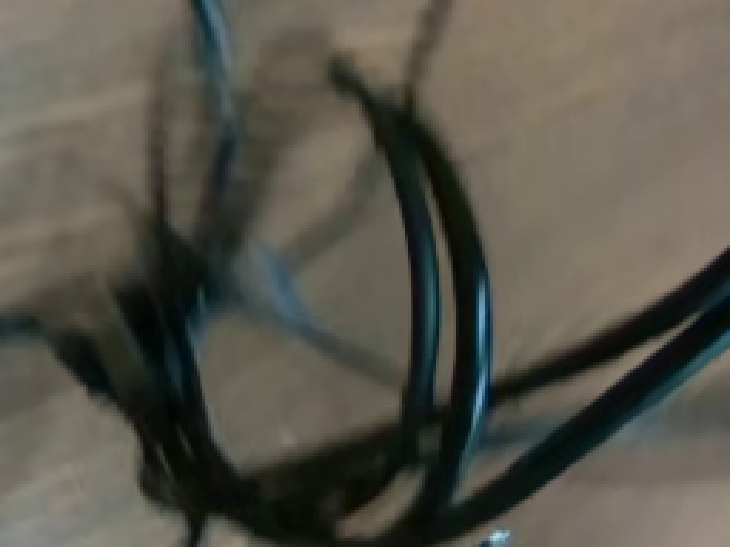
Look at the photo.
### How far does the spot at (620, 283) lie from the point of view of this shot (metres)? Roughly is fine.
About 0.52 m.

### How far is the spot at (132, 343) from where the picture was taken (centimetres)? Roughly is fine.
About 30 cm.

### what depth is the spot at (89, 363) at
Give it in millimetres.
About 288 mm.

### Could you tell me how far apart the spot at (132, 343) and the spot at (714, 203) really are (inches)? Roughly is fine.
About 16 in.

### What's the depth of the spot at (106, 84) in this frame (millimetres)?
About 301 mm.

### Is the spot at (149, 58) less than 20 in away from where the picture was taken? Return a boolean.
True

